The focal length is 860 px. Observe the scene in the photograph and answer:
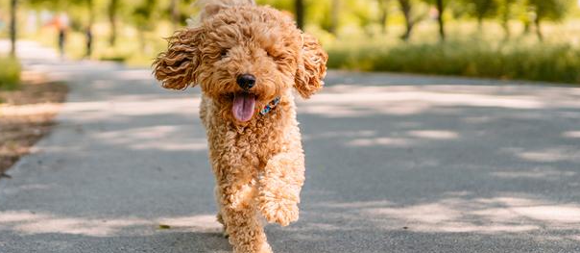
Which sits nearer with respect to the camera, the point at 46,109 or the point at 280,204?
the point at 280,204

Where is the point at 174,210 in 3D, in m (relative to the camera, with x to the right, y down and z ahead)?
(-0.83, 0.60, 6.18)

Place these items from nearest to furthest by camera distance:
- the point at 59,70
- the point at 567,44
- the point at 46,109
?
the point at 46,109
the point at 567,44
the point at 59,70

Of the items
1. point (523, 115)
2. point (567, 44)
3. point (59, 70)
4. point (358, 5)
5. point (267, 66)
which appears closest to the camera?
point (267, 66)

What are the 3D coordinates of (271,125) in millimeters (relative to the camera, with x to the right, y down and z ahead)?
(-97, -5, 4470)

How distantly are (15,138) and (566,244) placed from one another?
7.35 metres

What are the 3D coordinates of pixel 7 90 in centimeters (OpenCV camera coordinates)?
(-600, -76, 1811)

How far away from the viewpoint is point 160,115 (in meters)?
12.3

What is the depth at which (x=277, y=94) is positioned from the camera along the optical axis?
4.29 m

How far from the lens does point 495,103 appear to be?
40.3 feet

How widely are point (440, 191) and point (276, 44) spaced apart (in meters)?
2.71

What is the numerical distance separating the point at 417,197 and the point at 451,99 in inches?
276

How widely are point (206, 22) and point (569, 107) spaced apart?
8.00 metres

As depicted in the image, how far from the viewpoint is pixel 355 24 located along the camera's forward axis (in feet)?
223

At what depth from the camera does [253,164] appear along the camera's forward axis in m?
4.48

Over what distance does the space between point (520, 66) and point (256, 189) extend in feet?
49.0

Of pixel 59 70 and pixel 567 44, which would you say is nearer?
pixel 567 44

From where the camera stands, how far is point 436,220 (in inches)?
220

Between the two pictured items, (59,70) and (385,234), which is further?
(59,70)

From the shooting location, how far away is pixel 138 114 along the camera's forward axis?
1253 centimetres

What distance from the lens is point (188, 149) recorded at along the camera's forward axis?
29.7ft

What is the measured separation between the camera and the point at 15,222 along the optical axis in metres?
5.75

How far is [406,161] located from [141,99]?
829cm
